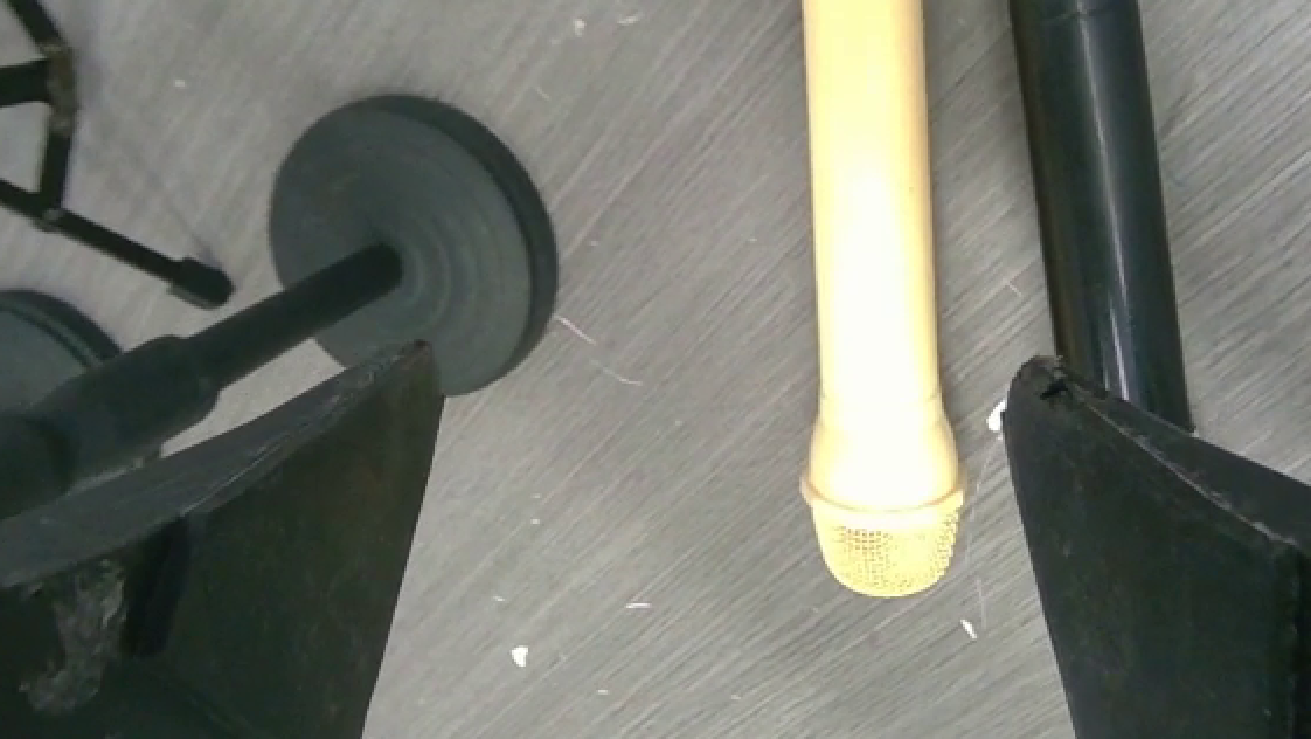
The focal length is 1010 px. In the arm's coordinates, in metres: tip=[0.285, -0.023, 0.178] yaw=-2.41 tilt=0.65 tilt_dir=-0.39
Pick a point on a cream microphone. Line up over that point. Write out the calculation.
Cream microphone: at (884, 487)
Going straight down, the gripper lands at: (883, 182)
Error right in the picture ≈ 0.006 m
Error up in the picture ≈ -0.086 m
Picture right, in the arm's axes = (cos(yaw), sin(yaw)) = (cos(-2.41), sin(-2.41)) = (-0.744, -0.668)
Picture up, in the arm's axes = (-sin(yaw), cos(yaw)) = (0.668, -0.744)
Move = error right * picture right + error up * picture up = 0.006 * (-0.744, -0.668) + (-0.086) * (0.668, -0.744) = (-0.062, 0.060) m
New position = tip + move = (0.285, -0.023) + (-0.062, 0.060) = (0.223, 0.037) m
Length of the move = sqrt((-0.062)^2 + 0.060^2) = 0.086 m
Lined up already (within 0.02 m)? 0.086 >= 0.02, so no
